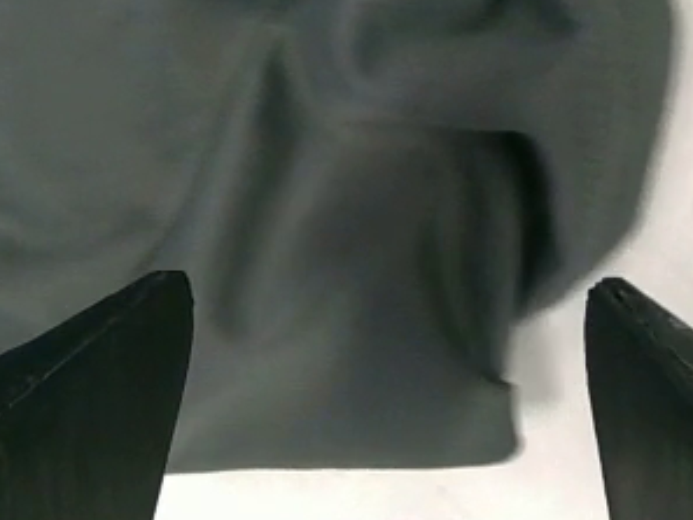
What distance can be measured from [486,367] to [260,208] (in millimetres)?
55

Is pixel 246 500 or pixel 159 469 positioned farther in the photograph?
pixel 246 500

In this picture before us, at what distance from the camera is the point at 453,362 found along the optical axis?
0.588 ft

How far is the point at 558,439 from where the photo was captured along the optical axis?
19.9 cm

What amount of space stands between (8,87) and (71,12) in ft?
0.076

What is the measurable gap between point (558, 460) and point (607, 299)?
82mm

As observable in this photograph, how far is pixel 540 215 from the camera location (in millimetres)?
165

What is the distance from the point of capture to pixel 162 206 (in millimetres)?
199

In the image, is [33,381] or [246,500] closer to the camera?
[33,381]

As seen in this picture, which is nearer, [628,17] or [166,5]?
[628,17]

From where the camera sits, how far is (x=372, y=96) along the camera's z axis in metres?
0.157

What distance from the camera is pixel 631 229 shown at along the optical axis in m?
0.166

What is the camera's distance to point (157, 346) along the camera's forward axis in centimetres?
13.5

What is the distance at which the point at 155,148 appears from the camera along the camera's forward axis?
194 millimetres

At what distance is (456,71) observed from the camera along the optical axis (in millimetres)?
152

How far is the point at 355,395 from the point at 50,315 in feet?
0.249

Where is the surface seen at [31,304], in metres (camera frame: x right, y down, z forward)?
(-0.072, 0.010, 0.215)

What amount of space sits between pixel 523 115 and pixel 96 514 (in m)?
0.091

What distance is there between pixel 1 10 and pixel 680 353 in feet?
0.504

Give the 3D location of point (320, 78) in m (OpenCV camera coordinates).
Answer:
(-0.004, -0.033, 0.165)

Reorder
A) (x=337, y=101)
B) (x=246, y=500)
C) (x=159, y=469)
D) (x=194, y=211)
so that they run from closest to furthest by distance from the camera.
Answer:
(x=159, y=469)
(x=337, y=101)
(x=194, y=211)
(x=246, y=500)

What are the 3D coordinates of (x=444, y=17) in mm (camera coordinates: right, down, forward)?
(17, -41, 151)

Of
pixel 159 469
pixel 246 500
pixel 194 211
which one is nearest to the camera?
pixel 159 469
